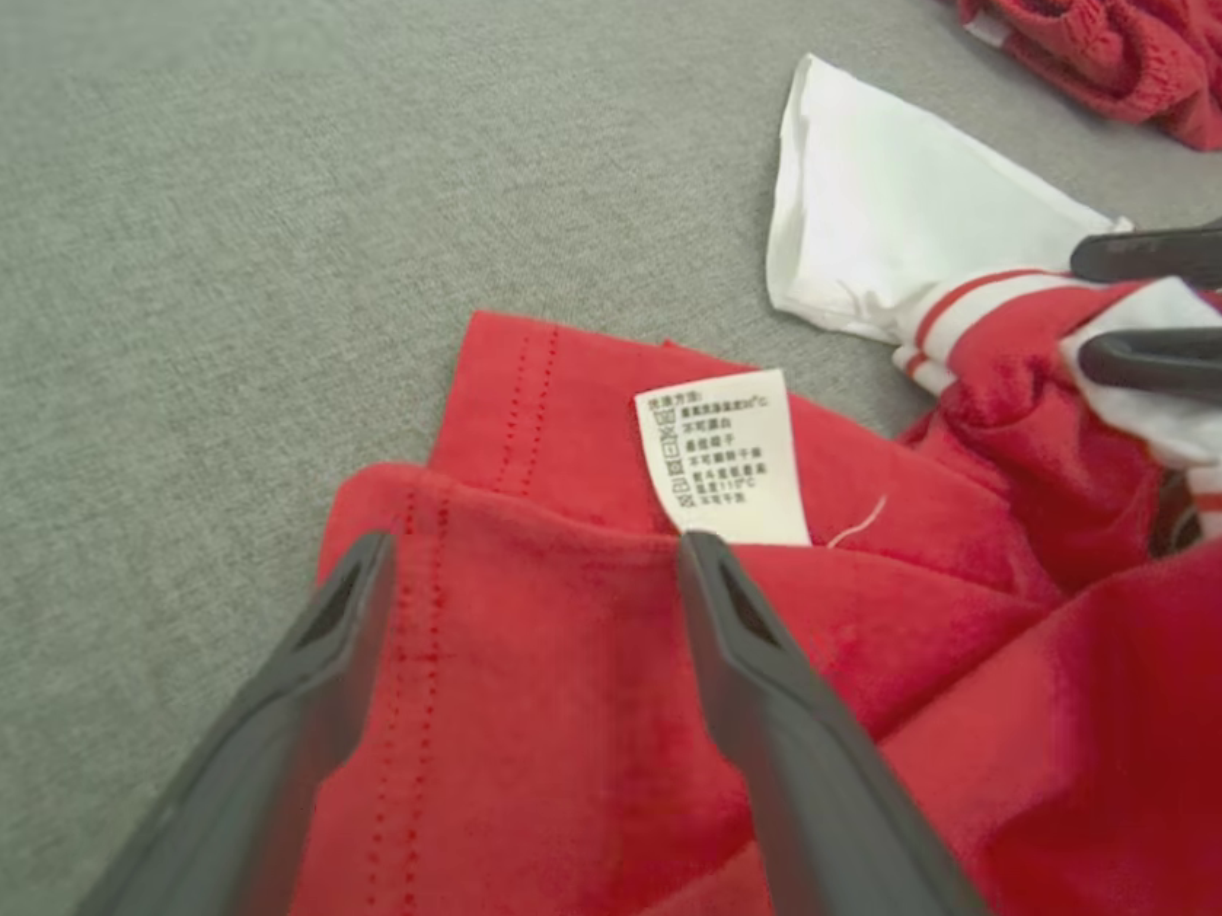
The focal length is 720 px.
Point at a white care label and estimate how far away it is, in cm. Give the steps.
Position in the image: (714, 421)
Endpoints: (652, 478), (794, 456)
Size in the image = sqrt((794 - 652)^2 + (478 - 456)^2) = 144 px
Real size ≈ 2.4 cm
Depth = focal length * real size / size in the image = 720 * 2.4 / 144 = 12.0 cm
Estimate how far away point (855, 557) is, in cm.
11.3
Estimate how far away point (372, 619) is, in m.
0.088
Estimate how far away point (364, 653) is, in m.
0.085
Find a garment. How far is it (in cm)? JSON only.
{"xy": [1142, 42], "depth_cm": 24.5}
